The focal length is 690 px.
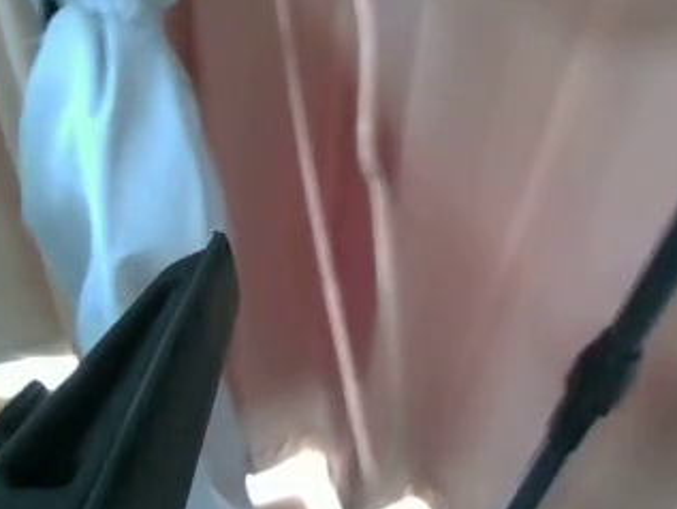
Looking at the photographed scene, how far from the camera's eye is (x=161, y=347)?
0.106 meters

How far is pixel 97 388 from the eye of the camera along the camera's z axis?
4.13 inches

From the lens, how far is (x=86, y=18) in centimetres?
28.5

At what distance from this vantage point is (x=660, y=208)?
540 millimetres

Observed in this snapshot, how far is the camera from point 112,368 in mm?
105

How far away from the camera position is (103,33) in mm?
284
